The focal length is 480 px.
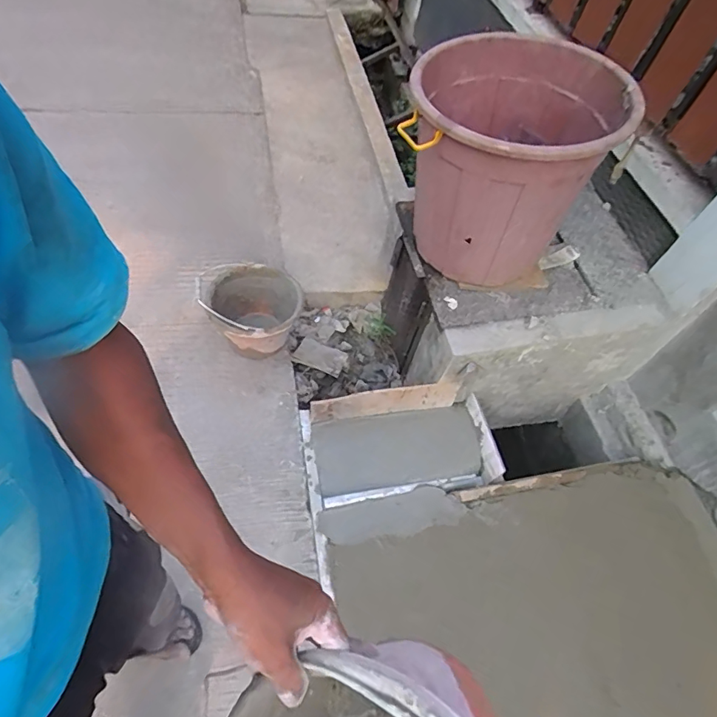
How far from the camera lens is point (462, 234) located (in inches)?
44.44

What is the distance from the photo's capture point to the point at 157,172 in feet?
5.909

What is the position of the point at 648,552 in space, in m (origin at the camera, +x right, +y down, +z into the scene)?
(0.688, 0.460, 1.181)

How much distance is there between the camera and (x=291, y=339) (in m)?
1.563

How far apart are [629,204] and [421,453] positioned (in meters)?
0.904

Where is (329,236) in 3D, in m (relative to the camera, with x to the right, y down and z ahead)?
(-0.107, -0.445, 1.735)

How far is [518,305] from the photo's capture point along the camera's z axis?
49.57 inches

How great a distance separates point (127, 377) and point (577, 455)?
1518mm

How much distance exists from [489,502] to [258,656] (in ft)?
3.343

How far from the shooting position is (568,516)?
4.065ft

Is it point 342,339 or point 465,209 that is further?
point 342,339

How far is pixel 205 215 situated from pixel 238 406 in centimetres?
81.4

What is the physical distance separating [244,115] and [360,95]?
531 mm

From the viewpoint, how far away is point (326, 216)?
5.920 feet

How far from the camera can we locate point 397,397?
129.7 cm

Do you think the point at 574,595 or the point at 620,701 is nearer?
the point at 620,701

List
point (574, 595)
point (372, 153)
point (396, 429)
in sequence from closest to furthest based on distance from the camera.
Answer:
point (574, 595), point (396, 429), point (372, 153)

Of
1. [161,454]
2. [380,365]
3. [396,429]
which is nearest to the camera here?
[161,454]

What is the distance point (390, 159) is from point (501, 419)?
110.6 cm

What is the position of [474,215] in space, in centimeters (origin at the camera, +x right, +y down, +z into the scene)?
(25.5, -31.7, 106.3)

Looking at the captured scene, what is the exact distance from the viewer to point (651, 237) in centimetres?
132.2

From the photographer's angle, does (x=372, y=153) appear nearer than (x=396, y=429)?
No

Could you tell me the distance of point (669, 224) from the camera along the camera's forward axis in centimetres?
124.4
